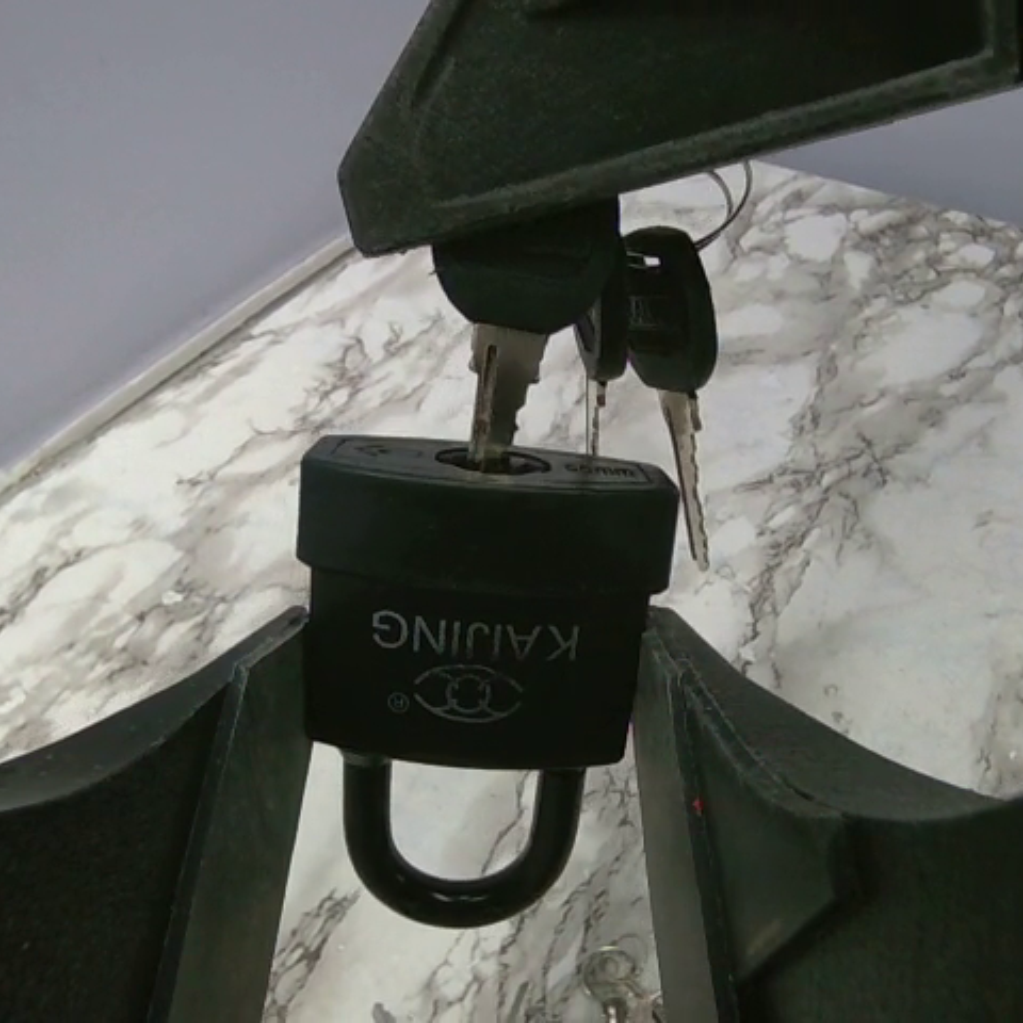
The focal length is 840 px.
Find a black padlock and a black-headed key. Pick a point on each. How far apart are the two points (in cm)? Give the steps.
Black padlock: at (480, 602), depth: about 12.4 cm
Black-headed key: at (670, 325), depth: about 13.8 cm
Gap in the image plane: about 5.4 cm
Depth gap = 13.8 - 12.4 = 1.4 cm
Total distance = sqrt(gap in the image plane^2 + depth gap^2) = sqrt(5.4^2 + 1.4^2) = 5.6 cm
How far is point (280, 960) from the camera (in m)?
0.306
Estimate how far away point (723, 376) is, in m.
0.478
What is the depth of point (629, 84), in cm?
10.3
